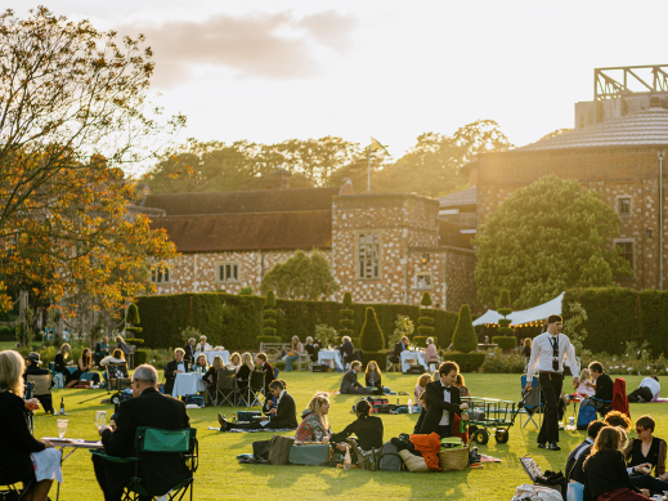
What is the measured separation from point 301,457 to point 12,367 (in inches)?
187

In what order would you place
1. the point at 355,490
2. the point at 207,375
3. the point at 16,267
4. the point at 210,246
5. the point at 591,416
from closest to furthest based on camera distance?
the point at 355,490 < the point at 591,416 < the point at 207,375 < the point at 16,267 < the point at 210,246

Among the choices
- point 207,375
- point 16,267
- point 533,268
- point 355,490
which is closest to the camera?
point 355,490

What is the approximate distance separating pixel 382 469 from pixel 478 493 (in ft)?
6.16

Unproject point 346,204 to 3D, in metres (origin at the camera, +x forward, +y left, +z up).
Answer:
(53.65, -0.73, 2.54)

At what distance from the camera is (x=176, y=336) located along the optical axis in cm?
3591

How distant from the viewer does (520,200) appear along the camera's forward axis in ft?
154

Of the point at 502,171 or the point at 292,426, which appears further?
the point at 502,171

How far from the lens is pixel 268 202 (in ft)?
214

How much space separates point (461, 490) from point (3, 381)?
4.69 m

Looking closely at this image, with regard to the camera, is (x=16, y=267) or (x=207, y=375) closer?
(x=207, y=375)

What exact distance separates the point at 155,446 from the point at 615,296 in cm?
2826

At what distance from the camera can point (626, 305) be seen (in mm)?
33202

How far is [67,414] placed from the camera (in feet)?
55.2

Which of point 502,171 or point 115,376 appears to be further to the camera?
point 502,171

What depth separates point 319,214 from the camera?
192ft

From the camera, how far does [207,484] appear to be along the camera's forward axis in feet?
32.9

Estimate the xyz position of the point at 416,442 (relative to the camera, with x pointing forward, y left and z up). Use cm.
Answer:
(1136, -96, -224)

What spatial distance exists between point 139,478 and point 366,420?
15.1ft

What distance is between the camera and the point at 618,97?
6373 cm

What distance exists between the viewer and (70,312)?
30.6m

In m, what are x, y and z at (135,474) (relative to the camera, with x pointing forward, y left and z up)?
(7.51, 1.49, -1.69)

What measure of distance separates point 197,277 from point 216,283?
1426 millimetres
